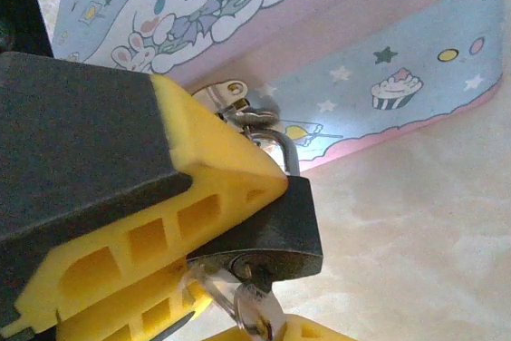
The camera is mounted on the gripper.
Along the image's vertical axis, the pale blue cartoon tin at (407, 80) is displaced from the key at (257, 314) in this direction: up.
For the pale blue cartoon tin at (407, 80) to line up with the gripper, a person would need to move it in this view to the left.
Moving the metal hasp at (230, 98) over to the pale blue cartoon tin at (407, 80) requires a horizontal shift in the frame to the right.
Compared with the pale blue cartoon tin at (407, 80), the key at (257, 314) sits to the left in the photo.
